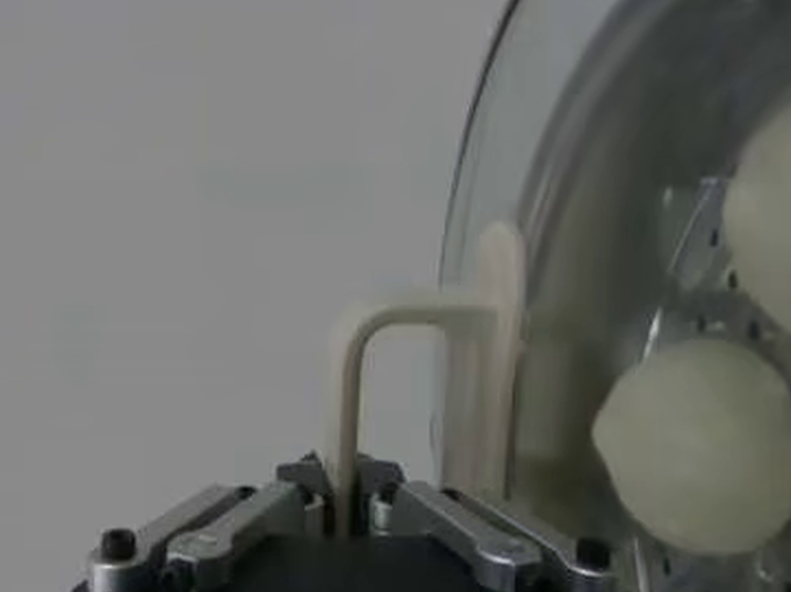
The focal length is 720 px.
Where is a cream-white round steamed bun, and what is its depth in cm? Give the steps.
Position in the image: (695, 435)
Endpoints: (662, 349), (751, 550)
Apparent size = sqrt((751 - 662)^2 + (550 - 349)^2) = 220 px
True size: about 7.7 cm
Depth = focal length * true size / apparent size = 720 * 7.7 / 220 = 25.2 cm
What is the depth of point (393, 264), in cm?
53.5
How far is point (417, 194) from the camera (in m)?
0.530
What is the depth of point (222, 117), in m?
0.518
